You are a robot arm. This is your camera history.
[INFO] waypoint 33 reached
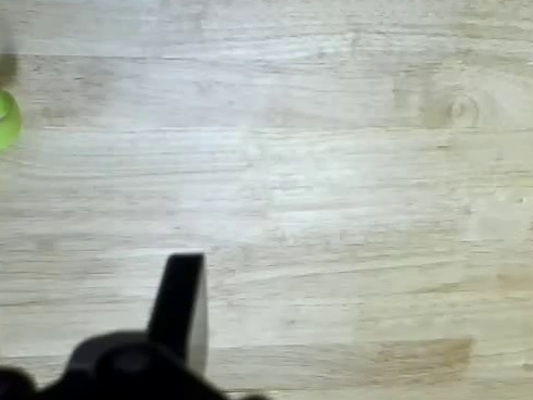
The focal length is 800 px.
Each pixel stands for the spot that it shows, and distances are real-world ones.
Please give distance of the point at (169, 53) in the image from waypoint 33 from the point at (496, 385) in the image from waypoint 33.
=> 44.1 centimeters.
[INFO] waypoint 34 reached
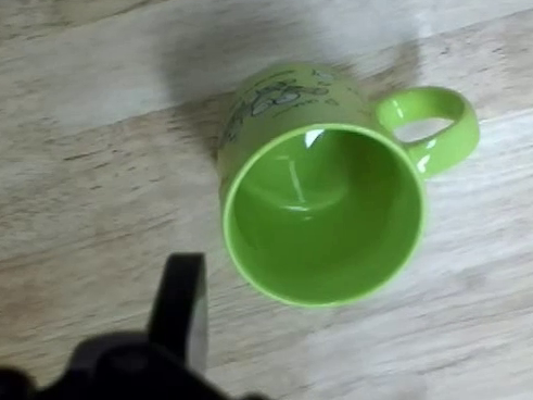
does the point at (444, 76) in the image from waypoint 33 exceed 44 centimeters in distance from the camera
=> Yes.
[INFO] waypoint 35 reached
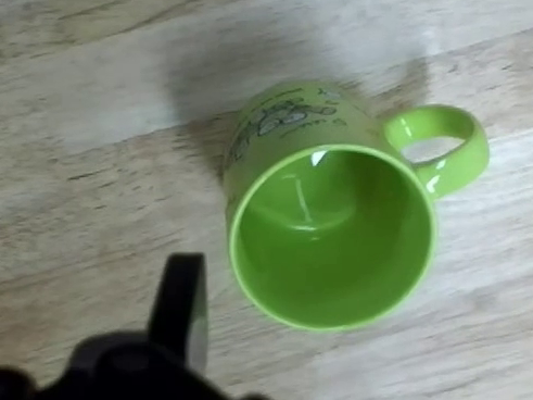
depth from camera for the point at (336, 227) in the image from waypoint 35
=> 40.6 centimeters.
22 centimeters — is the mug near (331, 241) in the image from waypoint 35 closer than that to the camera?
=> No.
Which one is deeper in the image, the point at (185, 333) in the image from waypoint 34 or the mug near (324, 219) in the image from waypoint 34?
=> The mug near (324, 219) in the image from waypoint 34.
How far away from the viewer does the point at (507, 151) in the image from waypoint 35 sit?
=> 41.7 centimeters.
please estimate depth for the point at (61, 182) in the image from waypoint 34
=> 41.3 centimeters.
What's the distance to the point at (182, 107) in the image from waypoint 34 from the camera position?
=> 40.2 centimeters.
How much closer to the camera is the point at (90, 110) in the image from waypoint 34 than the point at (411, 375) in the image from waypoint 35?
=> 7.4 centimeters.
